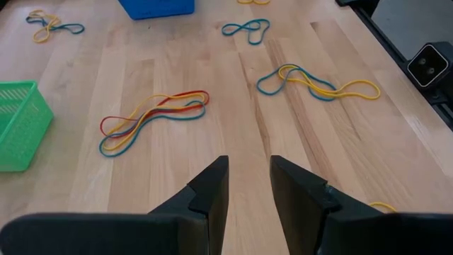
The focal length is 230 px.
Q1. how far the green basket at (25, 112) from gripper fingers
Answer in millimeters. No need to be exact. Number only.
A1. 306

